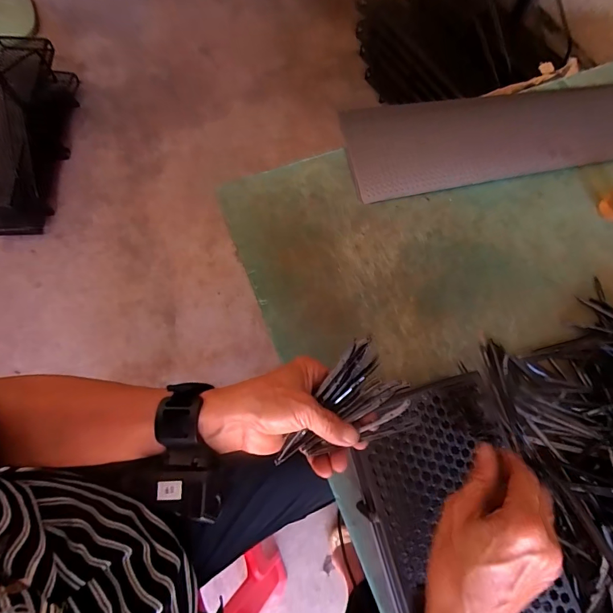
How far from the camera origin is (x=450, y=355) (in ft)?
1.558

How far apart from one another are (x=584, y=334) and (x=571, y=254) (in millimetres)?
123

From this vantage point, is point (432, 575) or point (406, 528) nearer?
point (432, 575)

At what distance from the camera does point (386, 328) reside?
1.586 ft

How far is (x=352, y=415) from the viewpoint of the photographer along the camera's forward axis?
0.327 metres

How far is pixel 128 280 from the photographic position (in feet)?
3.611

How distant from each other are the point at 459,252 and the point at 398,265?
0.091 metres

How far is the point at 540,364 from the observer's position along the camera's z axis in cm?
46.6

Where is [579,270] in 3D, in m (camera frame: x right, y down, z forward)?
(0.388, -0.052, 0.504)

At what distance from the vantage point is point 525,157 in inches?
21.80

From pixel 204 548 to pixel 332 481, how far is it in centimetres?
17.4

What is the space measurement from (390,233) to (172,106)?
3.409ft

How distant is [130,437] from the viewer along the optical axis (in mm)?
316

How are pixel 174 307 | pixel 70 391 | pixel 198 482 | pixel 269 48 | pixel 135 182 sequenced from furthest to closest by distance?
pixel 269 48
pixel 135 182
pixel 174 307
pixel 70 391
pixel 198 482

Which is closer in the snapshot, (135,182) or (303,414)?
(303,414)

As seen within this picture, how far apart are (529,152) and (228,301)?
798mm

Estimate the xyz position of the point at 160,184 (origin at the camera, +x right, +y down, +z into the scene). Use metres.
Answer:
(-0.445, -0.379, 1.197)

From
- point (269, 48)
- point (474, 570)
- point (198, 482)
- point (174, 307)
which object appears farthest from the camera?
point (269, 48)

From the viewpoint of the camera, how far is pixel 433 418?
1.208ft

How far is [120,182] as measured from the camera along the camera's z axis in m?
1.188

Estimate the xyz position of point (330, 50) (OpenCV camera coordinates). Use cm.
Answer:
(9.4, -96.6, 136.8)

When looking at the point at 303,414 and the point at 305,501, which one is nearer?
the point at 303,414

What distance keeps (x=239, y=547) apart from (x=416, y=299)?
0.377 meters
